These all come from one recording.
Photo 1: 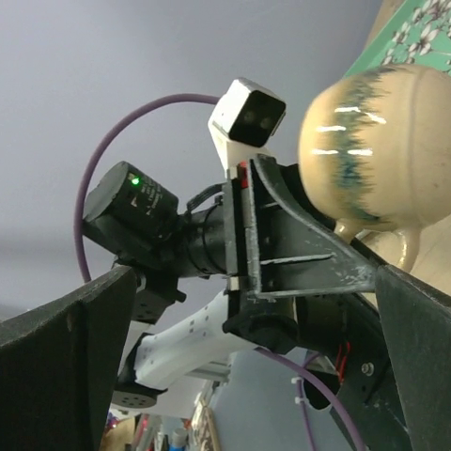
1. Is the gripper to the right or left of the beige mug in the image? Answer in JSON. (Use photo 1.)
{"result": "left"}
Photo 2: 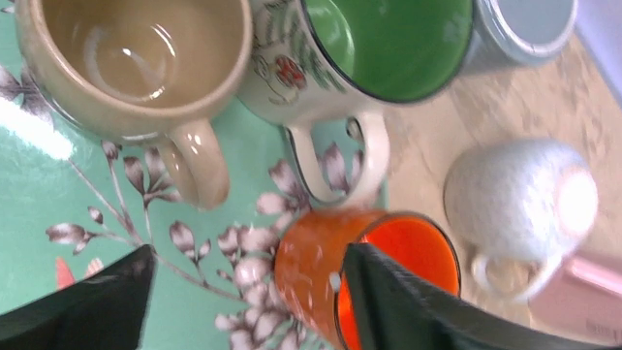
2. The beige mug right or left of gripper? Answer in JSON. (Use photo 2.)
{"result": "left"}
